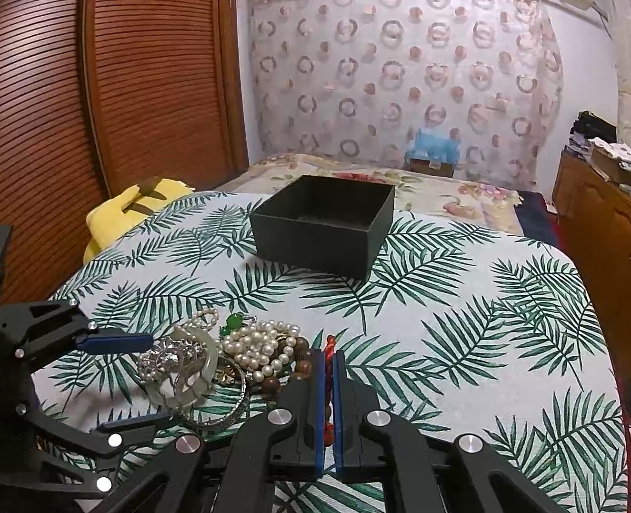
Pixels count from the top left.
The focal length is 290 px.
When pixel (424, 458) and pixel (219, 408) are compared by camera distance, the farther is pixel (219, 408).
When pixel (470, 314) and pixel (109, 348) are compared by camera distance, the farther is pixel (470, 314).
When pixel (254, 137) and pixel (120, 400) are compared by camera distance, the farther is pixel (254, 137).
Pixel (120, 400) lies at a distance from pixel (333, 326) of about 196 millimetres.
